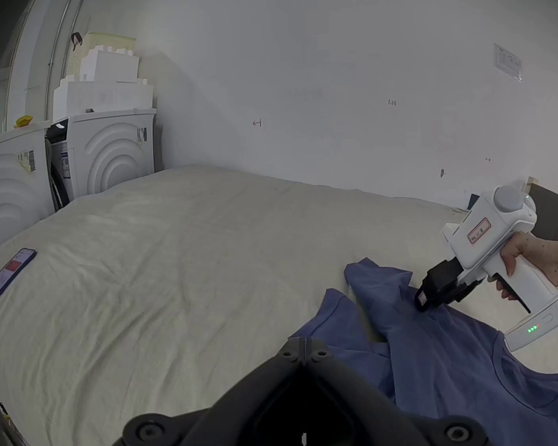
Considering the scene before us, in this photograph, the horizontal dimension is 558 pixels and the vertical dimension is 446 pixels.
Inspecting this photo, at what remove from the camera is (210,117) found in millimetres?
1128

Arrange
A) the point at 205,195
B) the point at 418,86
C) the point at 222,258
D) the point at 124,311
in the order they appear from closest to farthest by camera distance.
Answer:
the point at 124,311
the point at 222,258
the point at 205,195
the point at 418,86

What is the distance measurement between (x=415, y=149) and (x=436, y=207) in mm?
307

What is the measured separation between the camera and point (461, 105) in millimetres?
778

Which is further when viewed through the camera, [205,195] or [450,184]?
[450,184]

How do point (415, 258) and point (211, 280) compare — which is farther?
point (415, 258)

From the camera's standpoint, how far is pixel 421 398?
0.459 ft

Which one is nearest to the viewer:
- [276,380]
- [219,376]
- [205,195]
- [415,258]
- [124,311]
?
[276,380]

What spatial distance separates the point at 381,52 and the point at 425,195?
2.500ft

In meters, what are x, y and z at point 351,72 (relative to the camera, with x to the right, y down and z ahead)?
(0.318, -0.725, 0.881)

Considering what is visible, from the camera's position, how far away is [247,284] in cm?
34.3

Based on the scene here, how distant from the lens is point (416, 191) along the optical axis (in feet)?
3.286

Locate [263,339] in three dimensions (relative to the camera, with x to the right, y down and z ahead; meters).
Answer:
(-0.022, 0.142, 0.252)

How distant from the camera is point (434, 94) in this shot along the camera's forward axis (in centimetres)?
80.5

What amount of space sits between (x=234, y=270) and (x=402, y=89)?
108.3 centimetres

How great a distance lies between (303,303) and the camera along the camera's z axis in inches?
12.36

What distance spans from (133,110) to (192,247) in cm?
97.2

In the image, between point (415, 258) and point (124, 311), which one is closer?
point (124, 311)

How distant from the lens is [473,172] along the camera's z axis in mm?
872

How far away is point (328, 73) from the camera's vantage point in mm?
911

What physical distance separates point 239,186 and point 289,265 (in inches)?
20.85

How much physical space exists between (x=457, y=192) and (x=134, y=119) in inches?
67.67

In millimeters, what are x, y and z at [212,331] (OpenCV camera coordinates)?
(-87, 134, 257)
